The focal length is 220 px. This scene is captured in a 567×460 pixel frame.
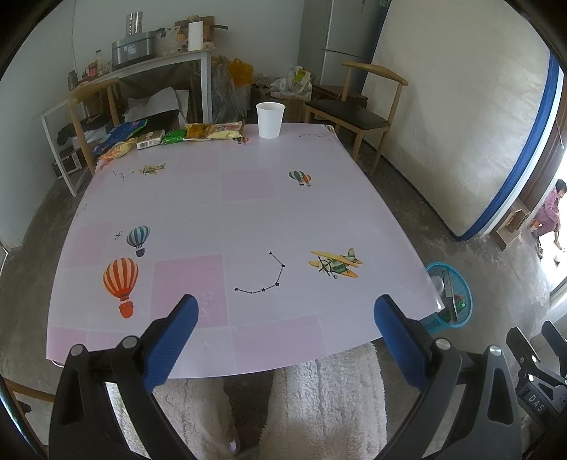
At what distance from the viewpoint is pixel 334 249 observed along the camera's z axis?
0.292 metres

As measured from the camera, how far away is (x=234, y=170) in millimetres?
401

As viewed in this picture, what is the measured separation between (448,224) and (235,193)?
4.285 ft

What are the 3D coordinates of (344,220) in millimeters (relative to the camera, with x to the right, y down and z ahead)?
(97, -28, 334)

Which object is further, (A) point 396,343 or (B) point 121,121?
(B) point 121,121

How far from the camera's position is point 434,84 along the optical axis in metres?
0.861

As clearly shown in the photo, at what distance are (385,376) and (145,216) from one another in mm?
802

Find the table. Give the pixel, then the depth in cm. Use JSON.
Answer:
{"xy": [248, 212], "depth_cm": 32.6}

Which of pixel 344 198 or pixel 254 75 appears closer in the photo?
pixel 344 198

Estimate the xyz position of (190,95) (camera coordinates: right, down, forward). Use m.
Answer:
(-0.742, -1.132, 1.340)

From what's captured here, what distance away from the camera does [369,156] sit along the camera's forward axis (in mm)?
1494

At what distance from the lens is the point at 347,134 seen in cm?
158.1

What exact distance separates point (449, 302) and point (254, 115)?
75.11 inches

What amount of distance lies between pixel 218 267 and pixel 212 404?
0.175 metres

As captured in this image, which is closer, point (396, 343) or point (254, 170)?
point (396, 343)

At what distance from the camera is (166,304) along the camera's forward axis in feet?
0.715

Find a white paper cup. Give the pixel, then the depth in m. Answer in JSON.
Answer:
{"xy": [270, 120], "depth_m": 0.467}

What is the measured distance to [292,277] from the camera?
0.260m

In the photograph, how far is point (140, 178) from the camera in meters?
0.369
